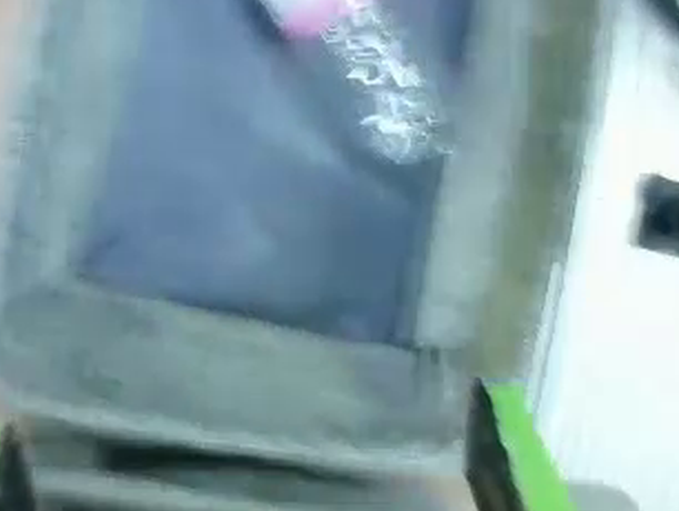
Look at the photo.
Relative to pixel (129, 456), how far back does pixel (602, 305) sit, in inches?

9.7

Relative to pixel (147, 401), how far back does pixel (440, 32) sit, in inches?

2.8

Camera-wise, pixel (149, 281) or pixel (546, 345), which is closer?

pixel (546, 345)

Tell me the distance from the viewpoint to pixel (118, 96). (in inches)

13.9

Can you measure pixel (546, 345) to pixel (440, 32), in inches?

6.7

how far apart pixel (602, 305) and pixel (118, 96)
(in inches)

16.0

